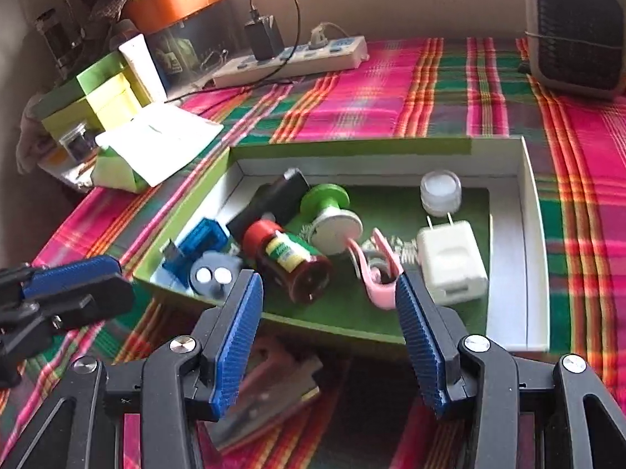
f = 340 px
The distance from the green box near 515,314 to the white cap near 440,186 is 3.7 inches.
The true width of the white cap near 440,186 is 1.1 inches.
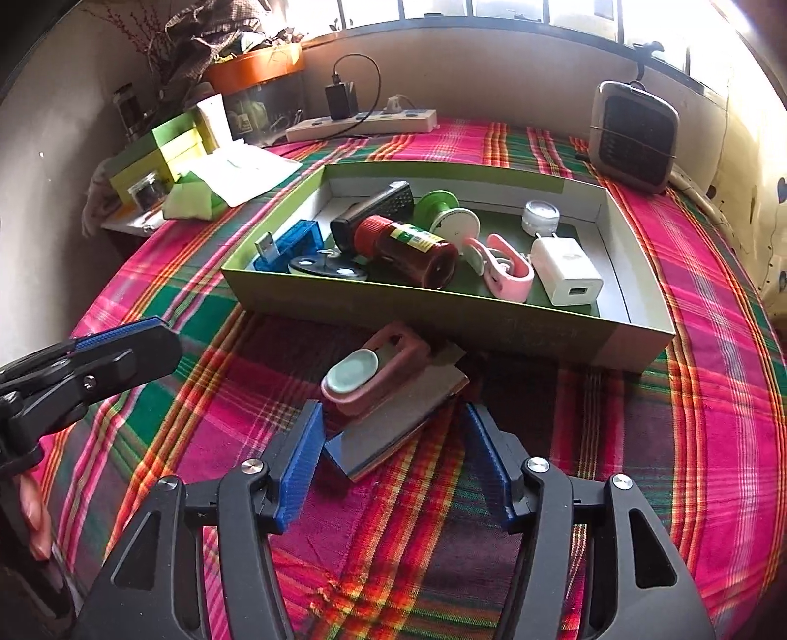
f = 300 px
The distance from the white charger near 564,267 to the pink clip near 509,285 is 1.4 inches.
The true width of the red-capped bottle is 0.9 inches.
